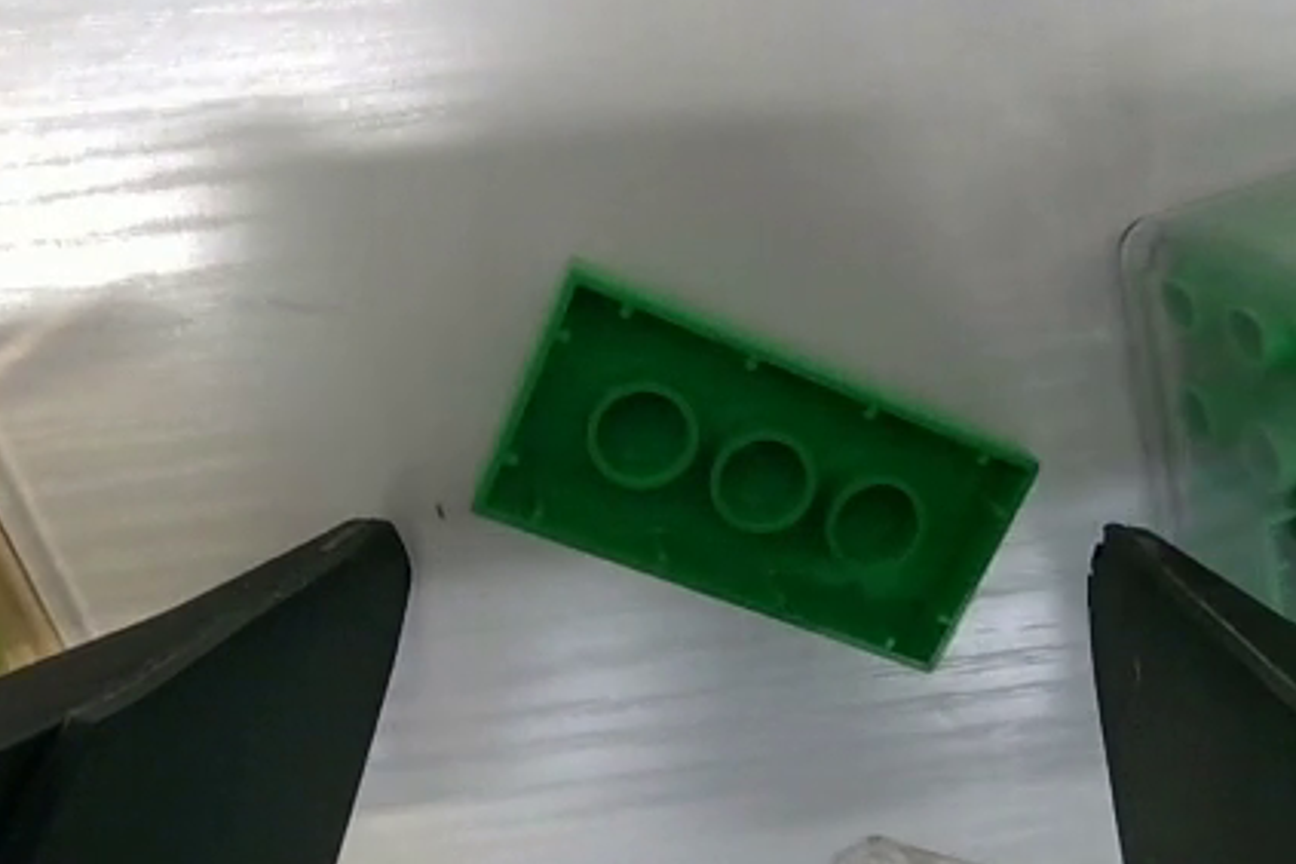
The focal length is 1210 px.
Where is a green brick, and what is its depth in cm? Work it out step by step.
Location: (678, 448)
Opposite edges: (524, 387), (982, 578)
Size in the image = sqrt((982 - 524)^2 + (578 - 387)^2) = 496 px
Real size ≈ 6.6 cm
Depth = focal length * real size / size in the image = 1210 * 6.6 / 496 = 16.1 cm
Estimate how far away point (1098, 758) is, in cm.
18.3
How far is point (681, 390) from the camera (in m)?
0.152
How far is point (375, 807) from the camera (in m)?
0.165
